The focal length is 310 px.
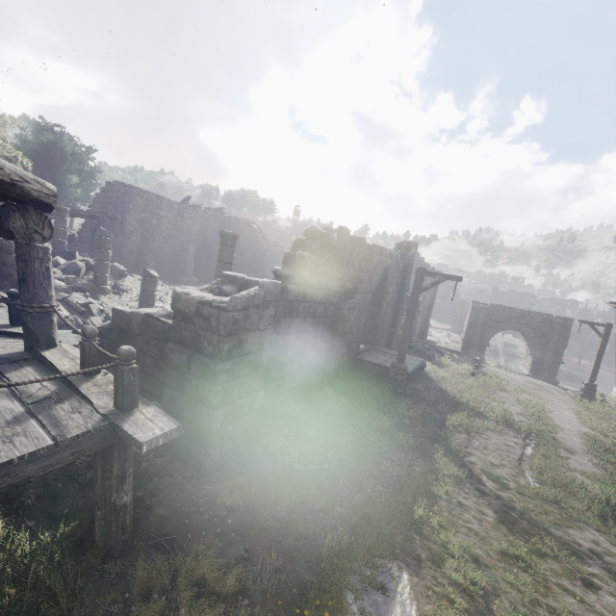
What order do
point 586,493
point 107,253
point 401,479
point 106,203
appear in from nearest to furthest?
point 401,479 → point 586,493 → point 107,253 → point 106,203

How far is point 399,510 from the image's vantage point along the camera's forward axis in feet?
17.9

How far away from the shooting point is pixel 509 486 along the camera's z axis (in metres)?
6.73

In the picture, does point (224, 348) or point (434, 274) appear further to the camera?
point (434, 274)

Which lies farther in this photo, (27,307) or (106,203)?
(106,203)

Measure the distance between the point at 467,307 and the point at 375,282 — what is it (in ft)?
166

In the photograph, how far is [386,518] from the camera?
523 cm

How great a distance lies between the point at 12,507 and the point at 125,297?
11.1 m

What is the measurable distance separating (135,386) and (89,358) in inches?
44.4

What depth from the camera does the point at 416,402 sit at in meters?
10.8

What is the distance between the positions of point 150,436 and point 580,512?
833cm

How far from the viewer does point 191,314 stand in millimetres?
5543

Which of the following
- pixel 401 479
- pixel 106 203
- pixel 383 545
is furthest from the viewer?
pixel 106 203

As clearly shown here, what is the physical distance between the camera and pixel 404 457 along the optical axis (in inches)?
290

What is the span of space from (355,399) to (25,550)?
8.34 m

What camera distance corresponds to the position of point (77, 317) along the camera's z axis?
9.86 meters

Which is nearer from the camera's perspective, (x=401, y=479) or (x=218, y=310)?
(x=218, y=310)

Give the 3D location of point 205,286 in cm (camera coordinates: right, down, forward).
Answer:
(-208, -44, 625)

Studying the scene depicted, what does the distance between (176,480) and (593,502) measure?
28.0 feet

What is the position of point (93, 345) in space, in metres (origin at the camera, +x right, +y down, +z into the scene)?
(-2.98, 0.52, 4.29)

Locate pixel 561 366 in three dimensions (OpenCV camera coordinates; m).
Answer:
(41.02, 9.42, 49.81)

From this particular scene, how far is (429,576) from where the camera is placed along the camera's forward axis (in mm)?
4227

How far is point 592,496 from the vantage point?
265 inches
